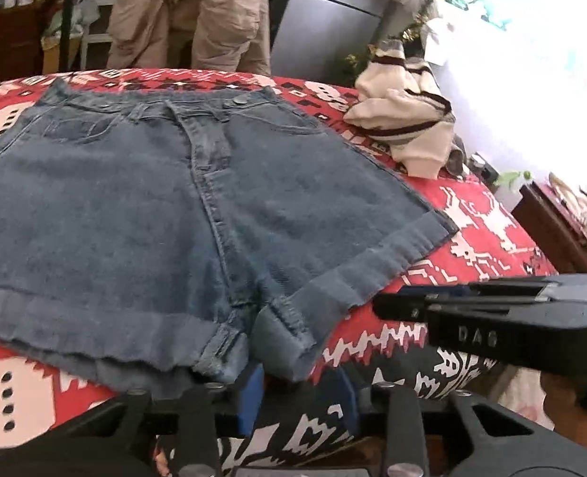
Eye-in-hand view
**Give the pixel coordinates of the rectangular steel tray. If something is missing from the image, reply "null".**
null

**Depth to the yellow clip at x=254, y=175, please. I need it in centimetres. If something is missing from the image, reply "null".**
null

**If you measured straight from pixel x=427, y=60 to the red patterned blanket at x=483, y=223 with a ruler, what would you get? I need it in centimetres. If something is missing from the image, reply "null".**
118.1

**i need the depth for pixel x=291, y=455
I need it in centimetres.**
17.0

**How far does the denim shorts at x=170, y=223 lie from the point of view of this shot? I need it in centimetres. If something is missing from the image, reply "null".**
25.0

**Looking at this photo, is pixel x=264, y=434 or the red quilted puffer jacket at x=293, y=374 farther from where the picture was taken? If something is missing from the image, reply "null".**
null

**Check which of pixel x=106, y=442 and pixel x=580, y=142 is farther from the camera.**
pixel x=580, y=142

